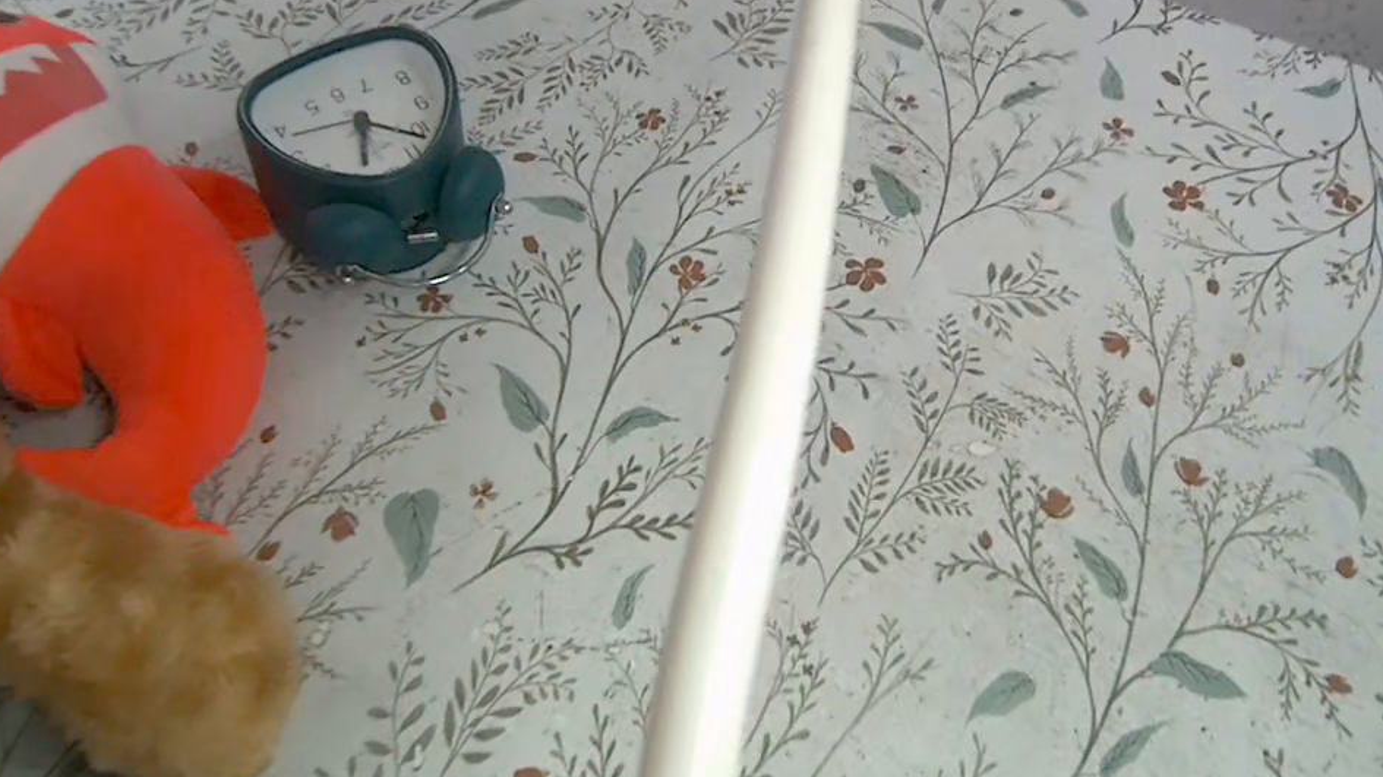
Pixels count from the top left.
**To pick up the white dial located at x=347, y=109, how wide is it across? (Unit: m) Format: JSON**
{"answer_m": 0.069}

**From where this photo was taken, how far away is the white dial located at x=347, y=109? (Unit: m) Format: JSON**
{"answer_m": 0.389}

